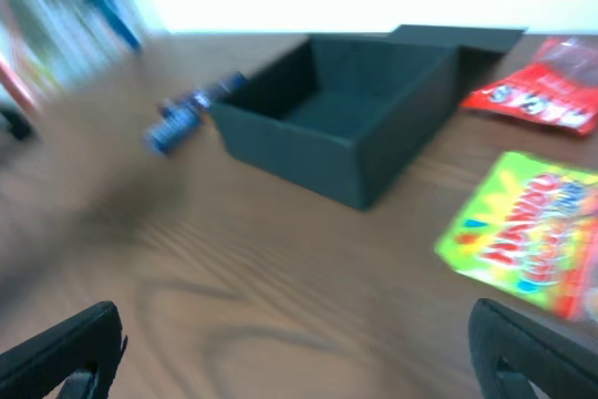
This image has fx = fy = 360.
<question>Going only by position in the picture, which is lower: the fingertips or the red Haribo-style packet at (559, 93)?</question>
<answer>the fingertips</answer>
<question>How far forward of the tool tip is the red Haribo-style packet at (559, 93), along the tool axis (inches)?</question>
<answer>11.2</answer>
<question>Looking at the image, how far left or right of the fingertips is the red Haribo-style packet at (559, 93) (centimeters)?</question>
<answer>26.0 to the right</answer>
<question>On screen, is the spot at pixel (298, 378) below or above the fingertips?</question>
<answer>below</answer>
